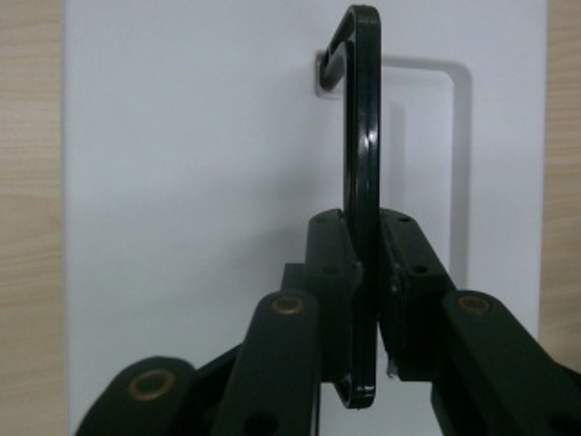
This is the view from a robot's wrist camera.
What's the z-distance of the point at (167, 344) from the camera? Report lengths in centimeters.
17.9 centimeters
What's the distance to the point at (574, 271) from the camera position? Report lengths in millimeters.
345 millimeters
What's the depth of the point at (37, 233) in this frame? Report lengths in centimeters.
26.4 centimeters
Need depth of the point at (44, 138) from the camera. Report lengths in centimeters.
25.9 centimeters
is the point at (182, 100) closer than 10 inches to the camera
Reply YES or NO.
YES
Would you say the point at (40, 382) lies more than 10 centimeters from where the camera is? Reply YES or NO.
YES
